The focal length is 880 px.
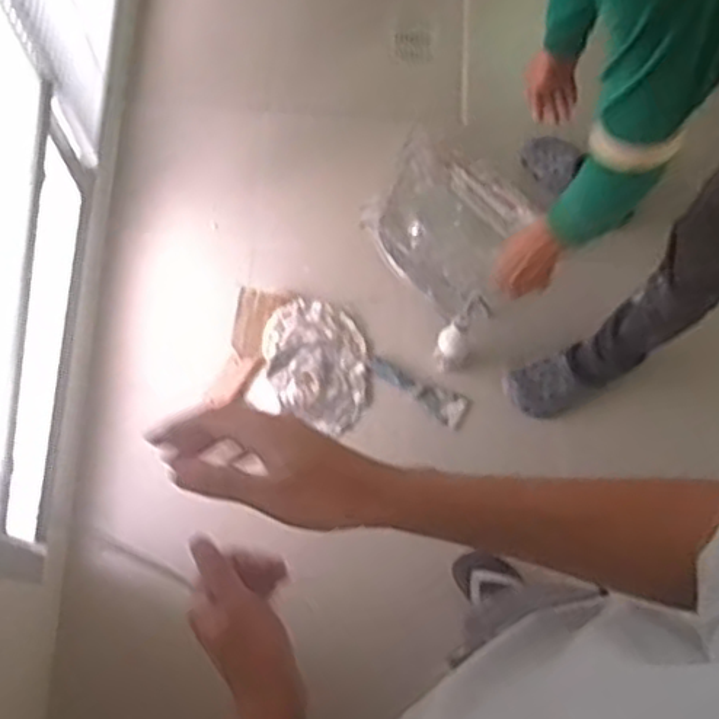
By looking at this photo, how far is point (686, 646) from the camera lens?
480mm

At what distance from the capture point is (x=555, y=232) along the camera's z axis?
3.773 ft

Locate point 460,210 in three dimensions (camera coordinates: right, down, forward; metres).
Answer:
(0.193, -0.282, 1.693)

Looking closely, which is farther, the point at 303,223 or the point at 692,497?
the point at 303,223

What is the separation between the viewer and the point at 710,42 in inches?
33.31

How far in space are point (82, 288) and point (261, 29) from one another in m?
0.670

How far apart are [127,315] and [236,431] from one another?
1.120m

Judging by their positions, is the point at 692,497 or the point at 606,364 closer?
the point at 692,497

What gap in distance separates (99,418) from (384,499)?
1114 mm

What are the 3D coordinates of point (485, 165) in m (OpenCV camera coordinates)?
(0.242, -0.371, 1.710)

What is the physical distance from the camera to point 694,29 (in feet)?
2.806

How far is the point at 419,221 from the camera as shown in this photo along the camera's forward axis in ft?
5.529

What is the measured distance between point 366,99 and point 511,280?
680mm

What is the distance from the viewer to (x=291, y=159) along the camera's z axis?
172.6 cm

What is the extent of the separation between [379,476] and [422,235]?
1183 mm

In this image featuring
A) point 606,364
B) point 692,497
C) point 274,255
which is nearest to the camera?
point 692,497

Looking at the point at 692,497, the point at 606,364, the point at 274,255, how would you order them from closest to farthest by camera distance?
the point at 692,497 < the point at 606,364 < the point at 274,255

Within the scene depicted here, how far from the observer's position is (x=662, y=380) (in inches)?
58.13

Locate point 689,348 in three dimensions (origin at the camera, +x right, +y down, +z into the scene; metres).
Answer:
(0.537, -0.018, 1.418)

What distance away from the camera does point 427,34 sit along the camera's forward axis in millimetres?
1808

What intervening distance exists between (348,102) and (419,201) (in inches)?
10.05

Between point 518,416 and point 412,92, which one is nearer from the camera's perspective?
point 518,416

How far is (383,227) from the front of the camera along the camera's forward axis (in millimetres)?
1679
